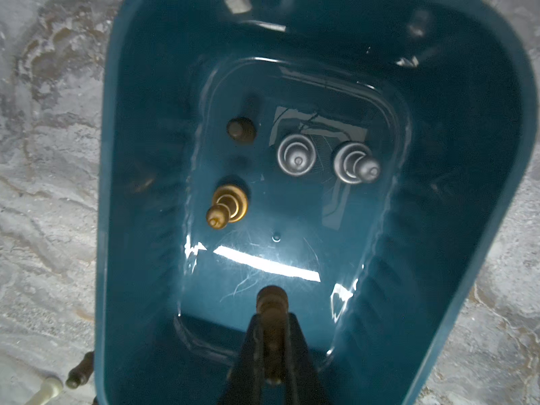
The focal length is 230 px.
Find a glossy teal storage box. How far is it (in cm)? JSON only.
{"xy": [203, 72], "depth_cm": 13.6}
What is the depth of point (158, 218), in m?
0.14
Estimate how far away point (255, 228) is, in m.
0.16
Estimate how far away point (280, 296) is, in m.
0.10
